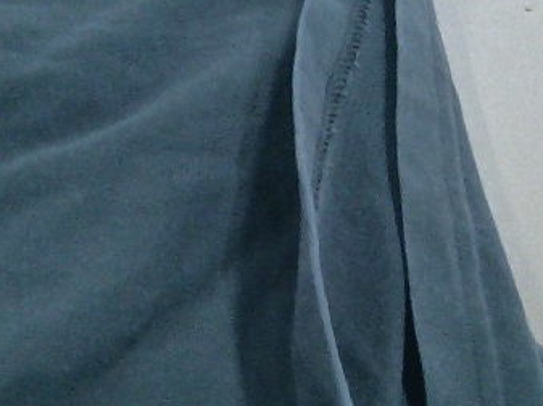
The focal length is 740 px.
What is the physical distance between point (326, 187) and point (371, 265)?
2.5 centimetres

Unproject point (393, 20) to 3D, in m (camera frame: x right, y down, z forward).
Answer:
(0.037, -0.055, 0.229)

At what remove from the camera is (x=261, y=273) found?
0.201 meters

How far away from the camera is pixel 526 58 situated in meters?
0.261

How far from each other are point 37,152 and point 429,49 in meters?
0.117

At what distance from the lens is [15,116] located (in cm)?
20.3

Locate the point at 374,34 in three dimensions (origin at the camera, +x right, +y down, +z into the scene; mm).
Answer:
(31, -50, 227)

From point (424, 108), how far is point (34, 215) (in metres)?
0.112

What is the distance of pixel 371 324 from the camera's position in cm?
19.5

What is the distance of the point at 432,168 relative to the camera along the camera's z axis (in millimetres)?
211

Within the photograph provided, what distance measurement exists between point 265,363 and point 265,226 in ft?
0.125

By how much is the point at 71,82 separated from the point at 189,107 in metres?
0.032

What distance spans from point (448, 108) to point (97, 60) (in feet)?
0.335

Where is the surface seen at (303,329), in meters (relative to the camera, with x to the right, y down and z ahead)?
(0.008, 0.033, 0.192)

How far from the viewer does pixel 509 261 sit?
0.741ft

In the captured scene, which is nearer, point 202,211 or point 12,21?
point 202,211

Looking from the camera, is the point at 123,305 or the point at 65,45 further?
the point at 65,45

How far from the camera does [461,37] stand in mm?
260

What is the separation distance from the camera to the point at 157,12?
23.0 cm

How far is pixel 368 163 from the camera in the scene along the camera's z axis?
0.213 meters

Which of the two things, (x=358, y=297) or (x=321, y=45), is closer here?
(x=358, y=297)
